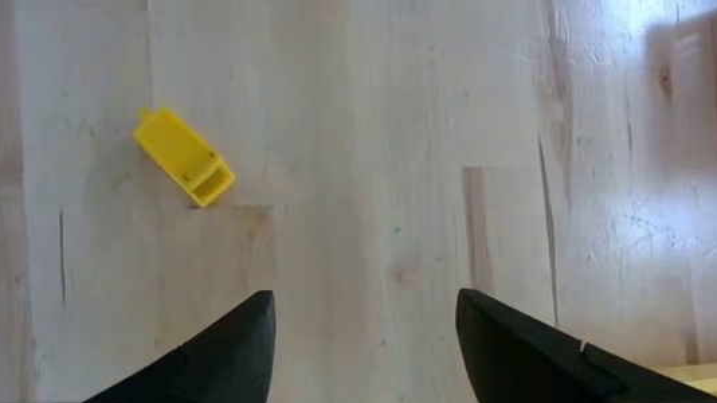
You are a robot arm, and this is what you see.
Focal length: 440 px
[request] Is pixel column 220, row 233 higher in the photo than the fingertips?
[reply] Yes.
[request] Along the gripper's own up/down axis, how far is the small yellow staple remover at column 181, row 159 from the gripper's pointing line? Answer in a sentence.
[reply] In the end effector frame, the vertical misalignment between the approach axis and the small yellow staple remover at column 181, row 159 is 2.9 cm up.
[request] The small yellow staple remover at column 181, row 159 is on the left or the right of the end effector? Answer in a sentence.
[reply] Relative to my fingers, the small yellow staple remover at column 181, row 159 is on my left.
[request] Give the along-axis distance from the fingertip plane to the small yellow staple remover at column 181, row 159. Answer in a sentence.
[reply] Projected onto the approach axis, the distance from the fingertips to the small yellow staple remover at column 181, row 159 comes to 5.7 cm.
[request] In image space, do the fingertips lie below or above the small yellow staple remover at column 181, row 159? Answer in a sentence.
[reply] In the 2D image, the fingertips are below the small yellow staple remover at column 181, row 159.
